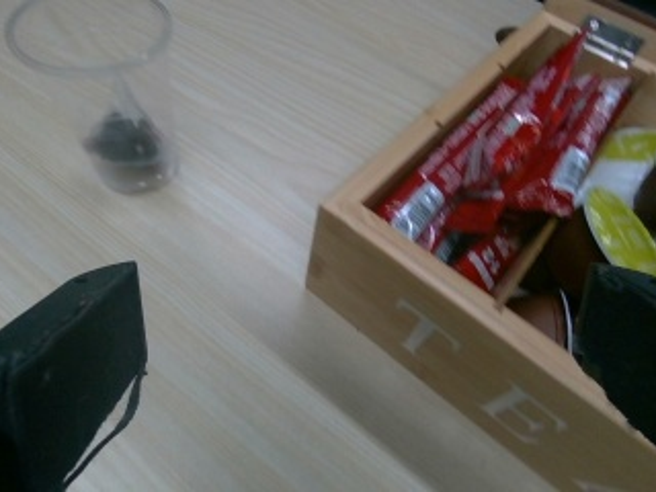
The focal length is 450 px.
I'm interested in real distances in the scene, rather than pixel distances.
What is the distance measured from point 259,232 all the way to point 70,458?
200 millimetres

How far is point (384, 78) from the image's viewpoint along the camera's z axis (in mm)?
355

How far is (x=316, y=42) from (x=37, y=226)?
25.4 centimetres

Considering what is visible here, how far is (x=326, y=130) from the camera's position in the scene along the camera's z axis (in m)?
0.314

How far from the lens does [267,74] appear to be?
1.113ft

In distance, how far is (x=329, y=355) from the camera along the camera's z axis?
22.6 cm

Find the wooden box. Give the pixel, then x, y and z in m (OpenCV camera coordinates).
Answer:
(458, 339), at (0.052, 0.037, 0.180)

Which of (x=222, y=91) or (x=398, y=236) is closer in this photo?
(x=398, y=236)

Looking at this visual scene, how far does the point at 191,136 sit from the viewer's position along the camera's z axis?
29.5 centimetres

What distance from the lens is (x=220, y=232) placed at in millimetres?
257

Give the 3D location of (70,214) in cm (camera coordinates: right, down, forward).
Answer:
(-14.8, -1.8, 25.1)

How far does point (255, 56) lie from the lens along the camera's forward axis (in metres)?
0.350

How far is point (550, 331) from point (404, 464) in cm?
8.8

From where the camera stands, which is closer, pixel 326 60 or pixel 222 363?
pixel 222 363

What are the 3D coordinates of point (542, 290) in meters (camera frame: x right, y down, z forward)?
(0.101, 0.021, 0.212)

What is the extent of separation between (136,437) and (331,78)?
0.277 metres

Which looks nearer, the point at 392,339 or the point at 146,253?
the point at 392,339

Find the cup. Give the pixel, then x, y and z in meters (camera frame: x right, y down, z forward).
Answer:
(105,97), at (-0.100, -0.067, 0.196)

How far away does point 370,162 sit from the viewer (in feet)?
0.650
